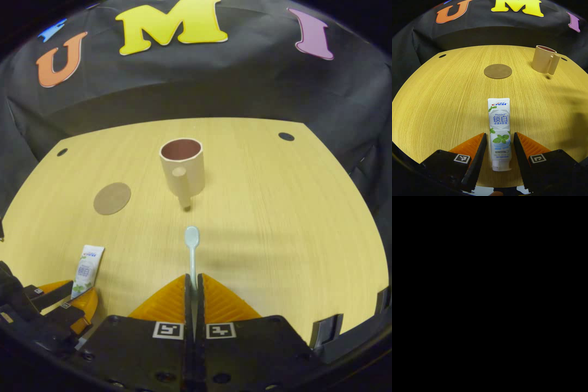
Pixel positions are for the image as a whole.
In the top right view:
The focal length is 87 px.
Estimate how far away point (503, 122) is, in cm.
14.1
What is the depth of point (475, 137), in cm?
11.9
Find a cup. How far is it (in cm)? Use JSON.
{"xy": [543, 63], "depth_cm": 23.7}
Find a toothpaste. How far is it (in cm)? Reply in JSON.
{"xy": [499, 130], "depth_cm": 13.2}
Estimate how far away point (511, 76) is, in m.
0.247
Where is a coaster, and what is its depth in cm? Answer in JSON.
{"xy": [498, 71], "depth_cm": 25.5}
